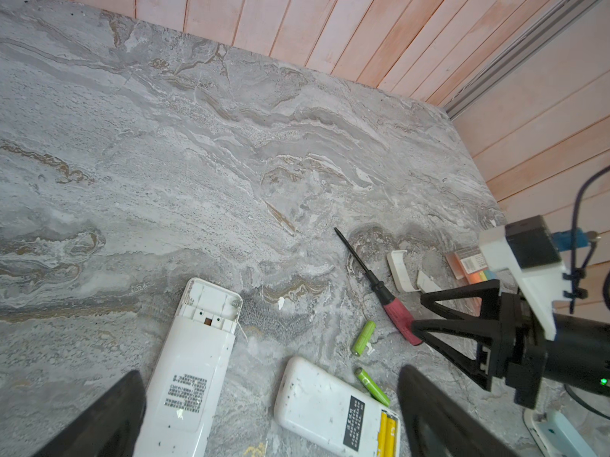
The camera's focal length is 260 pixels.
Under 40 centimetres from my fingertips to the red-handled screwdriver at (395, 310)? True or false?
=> True
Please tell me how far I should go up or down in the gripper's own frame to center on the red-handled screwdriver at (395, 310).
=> 12.7 centimetres down
